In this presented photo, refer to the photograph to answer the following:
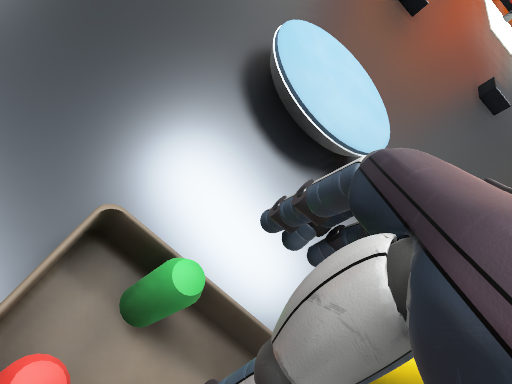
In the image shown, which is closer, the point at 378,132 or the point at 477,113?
the point at 378,132

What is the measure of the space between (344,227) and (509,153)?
0.837m

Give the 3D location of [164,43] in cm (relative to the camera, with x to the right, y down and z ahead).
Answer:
(-7.2, -11.8, 30.9)

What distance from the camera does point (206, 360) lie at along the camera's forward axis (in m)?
0.212

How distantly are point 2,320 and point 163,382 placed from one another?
0.079m

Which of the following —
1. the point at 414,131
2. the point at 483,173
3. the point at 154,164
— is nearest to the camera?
the point at 154,164

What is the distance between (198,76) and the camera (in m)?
0.317

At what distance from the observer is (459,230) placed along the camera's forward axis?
65 mm

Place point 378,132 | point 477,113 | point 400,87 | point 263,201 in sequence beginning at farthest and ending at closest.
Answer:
1. point 477,113
2. point 400,87
3. point 378,132
4. point 263,201

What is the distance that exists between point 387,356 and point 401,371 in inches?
8.43

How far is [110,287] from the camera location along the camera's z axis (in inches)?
7.78

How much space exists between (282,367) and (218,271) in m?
0.163

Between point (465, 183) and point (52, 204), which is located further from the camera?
point (52, 204)

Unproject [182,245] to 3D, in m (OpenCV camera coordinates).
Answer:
(-0.045, 0.033, 0.238)

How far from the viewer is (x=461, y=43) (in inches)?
41.01

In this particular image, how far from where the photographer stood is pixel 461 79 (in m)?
0.864

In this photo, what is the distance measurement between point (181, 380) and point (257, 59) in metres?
0.294

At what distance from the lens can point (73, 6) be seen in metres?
0.268

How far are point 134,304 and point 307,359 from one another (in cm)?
12.3

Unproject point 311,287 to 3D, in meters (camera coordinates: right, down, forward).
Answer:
(0.012, 0.020, 0.082)

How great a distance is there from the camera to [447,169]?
3.55 inches

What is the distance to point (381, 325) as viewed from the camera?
7.2cm

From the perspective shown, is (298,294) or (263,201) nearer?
(298,294)
